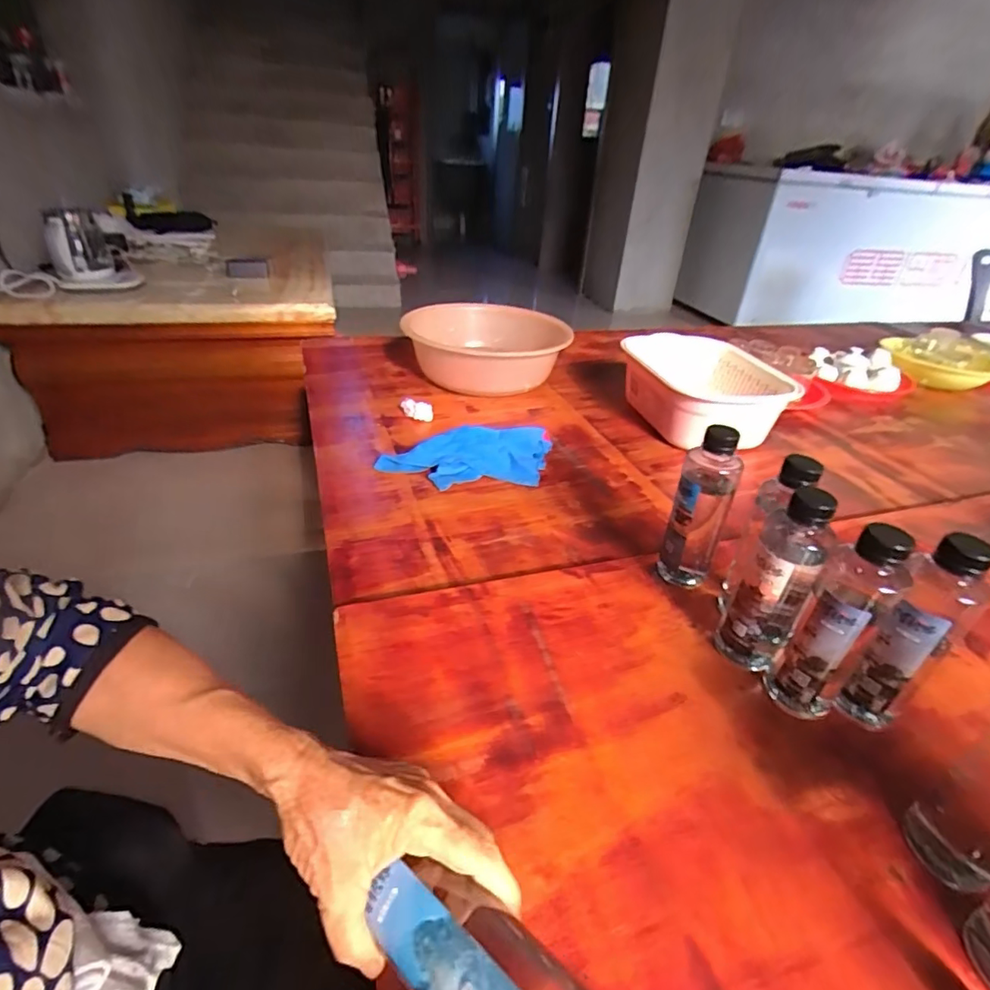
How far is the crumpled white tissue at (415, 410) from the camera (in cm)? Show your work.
Edges: (400, 407), (433, 414)
Actual span ~ 5.9 cm
Apparent span = sqrt((433 - 400)**2 + (414 - 407)**2) = 34 px
Focal length ~ 540 px
Depth = focal length * actual span / apparent span = 540 * 5.9 / 34 = 93.7 cm
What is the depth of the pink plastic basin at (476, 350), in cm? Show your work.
Edges: (400, 329), (573, 330)
Actual span ~ 34.6 cm
Apparent span = sqrt((573 - 400)**2 + (330 - 329)**2) = 173 px
Depth = focal length * actual span / apparent span = 540 * 34.6 / 173 = 108.0 cm
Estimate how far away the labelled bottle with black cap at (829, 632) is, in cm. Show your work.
Edges: (898, 527), (781, 709)
Actual span ~ 17.1 cm
Apparent span = sqrt((898 - 781)**2 + (709 - 527)**2) = 216 px
Depth = focal length * actual span / apparent span = 540 * 17.1 / 216 = 42.8 cm
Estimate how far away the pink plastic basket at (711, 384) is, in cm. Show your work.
Edges: (625, 390), (803, 390)
Actual span ~ 31.4 cm
Apparent span = 803 - 625 = 178 px
Depth = focal length * actual span / apparent span = 540 * 31.4 / 178 = 95.3 cm
